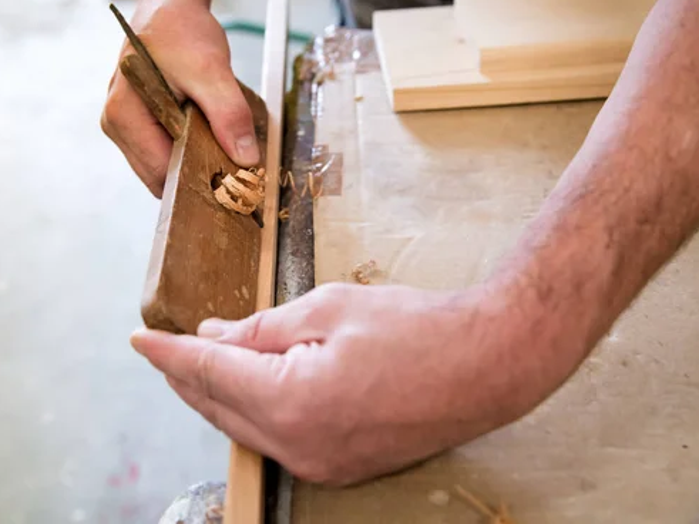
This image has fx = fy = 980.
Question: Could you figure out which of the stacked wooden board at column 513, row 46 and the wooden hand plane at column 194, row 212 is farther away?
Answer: The stacked wooden board

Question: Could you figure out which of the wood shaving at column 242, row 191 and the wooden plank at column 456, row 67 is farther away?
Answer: The wooden plank

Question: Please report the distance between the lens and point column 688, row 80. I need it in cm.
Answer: 56.2 centimetres

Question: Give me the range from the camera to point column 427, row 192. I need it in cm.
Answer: 70.9 centimetres

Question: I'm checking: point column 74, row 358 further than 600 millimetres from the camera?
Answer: Yes

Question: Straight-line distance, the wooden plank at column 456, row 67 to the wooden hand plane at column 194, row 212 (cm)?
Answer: 27.4 centimetres

